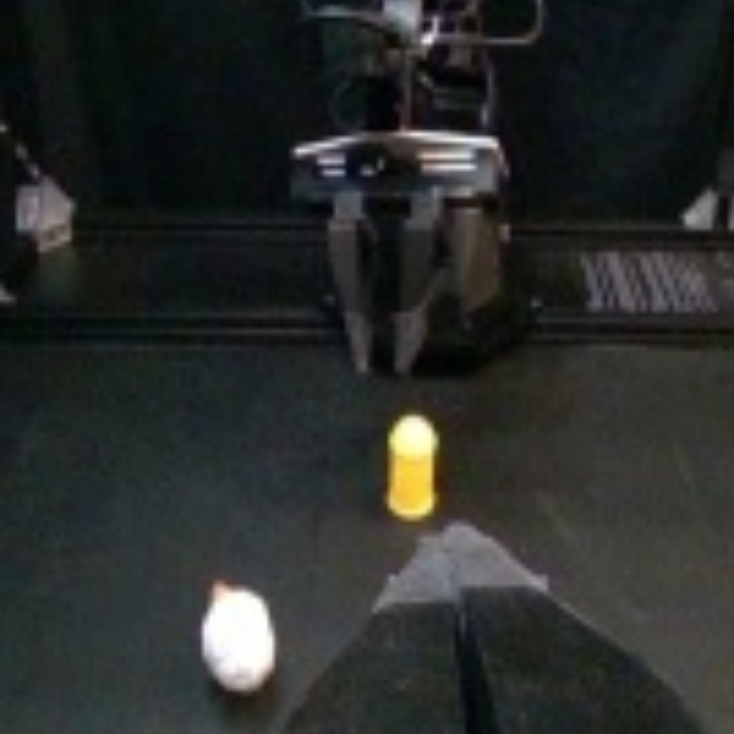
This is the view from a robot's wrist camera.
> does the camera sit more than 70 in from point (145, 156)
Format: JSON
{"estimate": false}
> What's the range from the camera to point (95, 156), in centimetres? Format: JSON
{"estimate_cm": 109.8}
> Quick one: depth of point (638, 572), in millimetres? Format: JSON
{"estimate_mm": 601}
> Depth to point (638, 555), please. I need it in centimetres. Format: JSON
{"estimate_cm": 61.0}
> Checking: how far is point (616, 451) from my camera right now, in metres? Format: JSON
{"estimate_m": 0.698}
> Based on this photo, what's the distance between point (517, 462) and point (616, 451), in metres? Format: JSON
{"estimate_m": 0.083}
